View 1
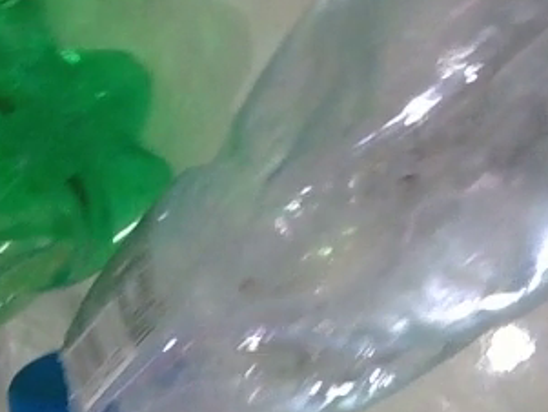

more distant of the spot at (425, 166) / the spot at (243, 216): the spot at (243, 216)
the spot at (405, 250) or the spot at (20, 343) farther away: the spot at (20, 343)
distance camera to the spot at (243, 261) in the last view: 10 cm
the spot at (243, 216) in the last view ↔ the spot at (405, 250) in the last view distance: 3 cm
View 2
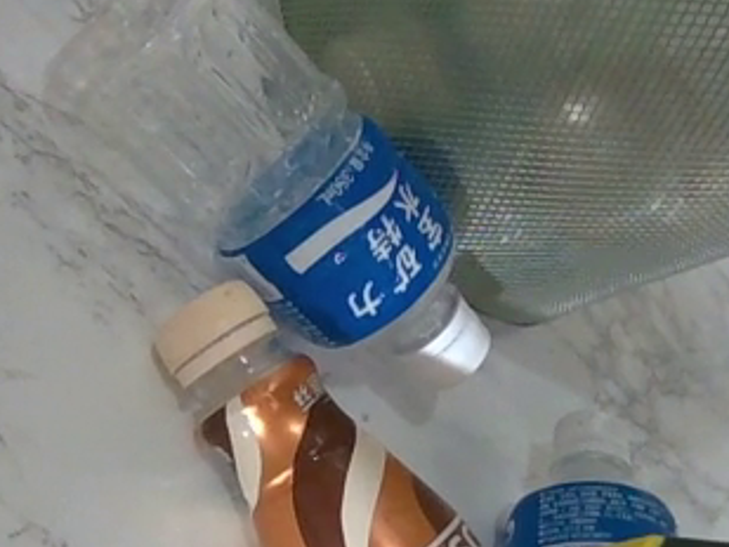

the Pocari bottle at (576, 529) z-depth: 32 cm
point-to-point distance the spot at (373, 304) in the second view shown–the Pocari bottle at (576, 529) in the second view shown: 11 cm
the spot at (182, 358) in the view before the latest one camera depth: 12 cm
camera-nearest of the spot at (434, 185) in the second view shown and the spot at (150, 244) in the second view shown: the spot at (150, 244) in the second view shown
